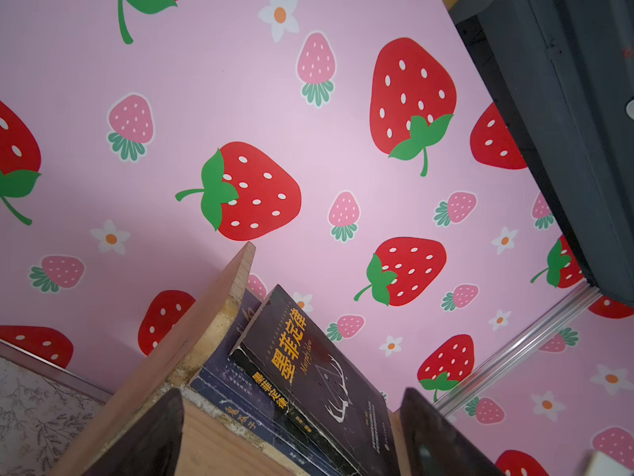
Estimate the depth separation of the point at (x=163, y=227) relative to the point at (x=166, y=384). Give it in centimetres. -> 29
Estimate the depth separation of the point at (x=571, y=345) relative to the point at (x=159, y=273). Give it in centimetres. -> 22
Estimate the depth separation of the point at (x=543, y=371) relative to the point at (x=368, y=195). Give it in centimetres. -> 17
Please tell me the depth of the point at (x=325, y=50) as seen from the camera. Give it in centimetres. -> 45
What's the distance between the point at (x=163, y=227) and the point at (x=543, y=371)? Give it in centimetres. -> 96
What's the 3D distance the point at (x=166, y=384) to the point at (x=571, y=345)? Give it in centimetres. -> 93
